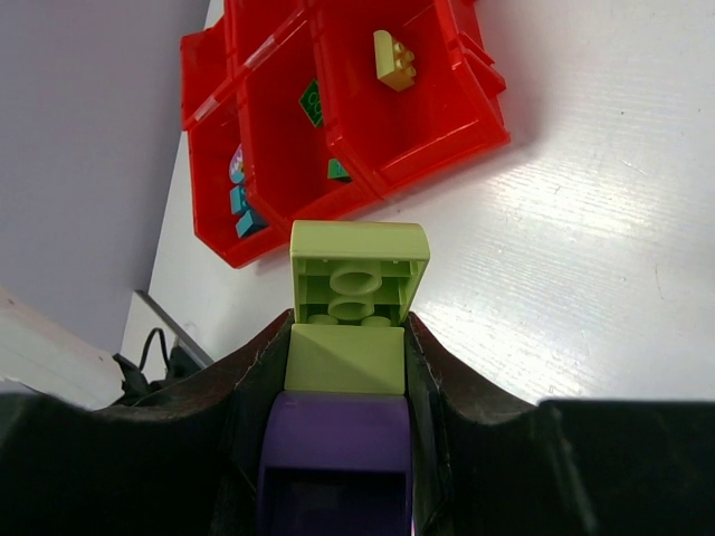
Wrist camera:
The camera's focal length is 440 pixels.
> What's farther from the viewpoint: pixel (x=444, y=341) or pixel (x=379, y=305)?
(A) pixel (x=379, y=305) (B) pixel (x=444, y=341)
B
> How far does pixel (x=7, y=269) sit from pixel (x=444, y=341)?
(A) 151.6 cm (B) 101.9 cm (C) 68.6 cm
C
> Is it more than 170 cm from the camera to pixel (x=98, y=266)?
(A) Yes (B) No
B
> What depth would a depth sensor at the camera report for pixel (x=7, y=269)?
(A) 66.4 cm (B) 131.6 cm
A
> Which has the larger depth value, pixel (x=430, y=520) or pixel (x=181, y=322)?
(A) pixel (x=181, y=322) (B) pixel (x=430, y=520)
A
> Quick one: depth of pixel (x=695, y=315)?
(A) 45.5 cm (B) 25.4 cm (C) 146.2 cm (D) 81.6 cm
B
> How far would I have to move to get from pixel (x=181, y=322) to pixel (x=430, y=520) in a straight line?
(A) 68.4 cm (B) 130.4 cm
A
